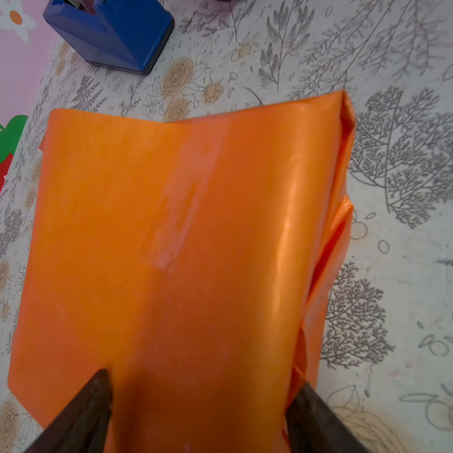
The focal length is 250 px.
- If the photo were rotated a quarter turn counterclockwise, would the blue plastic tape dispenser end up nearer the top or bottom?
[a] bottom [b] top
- a
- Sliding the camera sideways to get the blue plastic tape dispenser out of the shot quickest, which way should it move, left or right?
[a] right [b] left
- a
